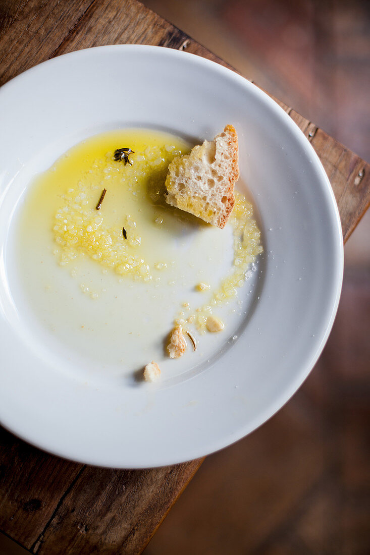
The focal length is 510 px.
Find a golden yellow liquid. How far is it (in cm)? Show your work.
Position in the image: (119, 269)
Endpoints: (64, 154), (193, 364)
Size in pixels = sqrt((193 - 64)**2 + (364 - 154)**2) = 246 px
True size ~ 15.4 cm
Distance = focal length * true size / size in pixels = 510 * 15.4 / 246 = 31.9 cm
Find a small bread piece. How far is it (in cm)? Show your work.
Position in the image: (206, 179)
Endpoints: (192, 212), (229, 126)
Size in pixels = sqrt((229 - 192)**2 + (212 - 126)**2) = 94 px
True size ~ 5.7 cm
Distance = focal length * true size / size in pixels = 510 * 5.7 / 94 = 30.9 cm
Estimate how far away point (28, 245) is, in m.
0.32
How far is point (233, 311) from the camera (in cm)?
32.2
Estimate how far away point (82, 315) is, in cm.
31.7
